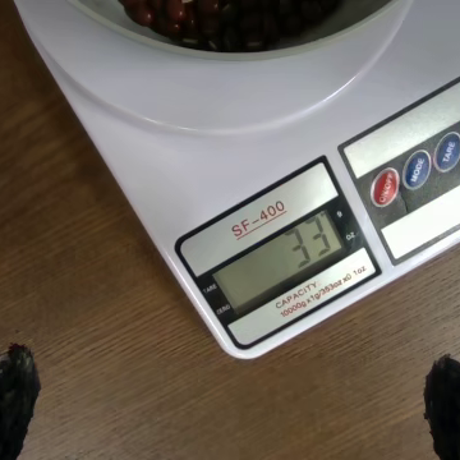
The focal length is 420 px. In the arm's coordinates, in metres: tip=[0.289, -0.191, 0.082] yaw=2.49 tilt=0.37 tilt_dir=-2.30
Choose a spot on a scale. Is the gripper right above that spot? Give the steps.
Scale: at (313, 159)
Spot straight below the gripper: (231, 299)
Offset right in the image: about 0.031 m
Offset up in the image: about 0.056 m
Image right, in the arm's axes = (cos(yaw), sin(yaw)) = (cos(2.49), sin(2.49)) = (-0.795, 0.606)
Image up, in the arm's axes = (-sin(yaw), cos(yaw)) = (-0.606, -0.795)
Move = offset right * image right + offset up * image up = 0.031 * (-0.795, 0.606) + 0.056 * (-0.606, -0.795) = (-0.059, -0.026) m
New position = tip + move = (0.289, -0.191) + (-0.059, -0.026) = (0.230, -0.217) m
Length of the move = sqrt((-0.059)^2 + (-0.026)^2) = 0.064 m
Lined up (within 0.02 m)? 0.064 >= 0.02, so no
